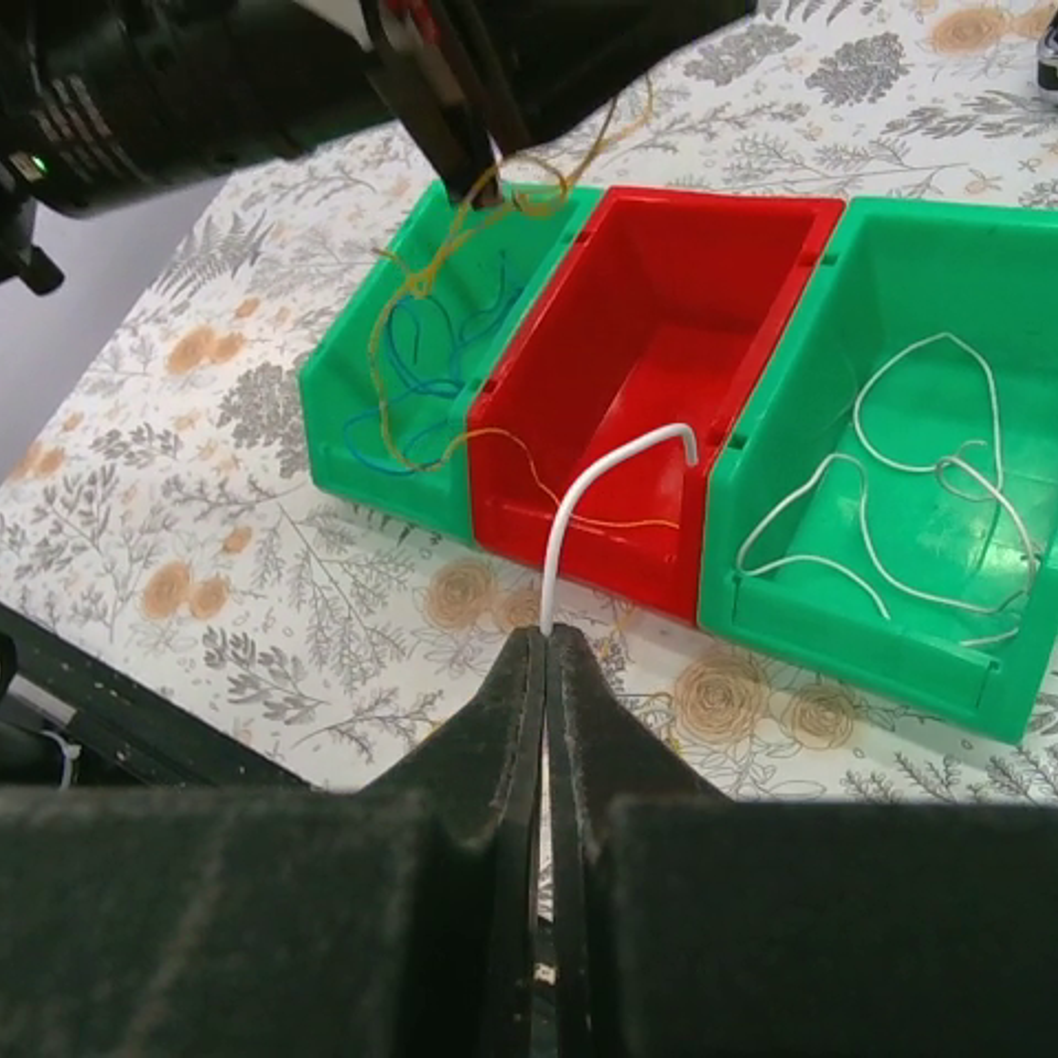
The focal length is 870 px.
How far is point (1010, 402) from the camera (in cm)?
35.9
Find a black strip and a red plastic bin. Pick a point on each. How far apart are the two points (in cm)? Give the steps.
Black strip: at (137, 728), depth ≈ 48.4 cm
Red plastic bin: at (655, 325), depth ≈ 45.9 cm
Offset across the image ≈ 36.2 cm
Depth offset = 48.4 − 45.9 = 2.5 cm
Distance = √(offset across the image² + depth offset²) = √(36.2² + 2.5²) = 36.3 cm
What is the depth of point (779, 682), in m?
0.347
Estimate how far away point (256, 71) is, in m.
0.207
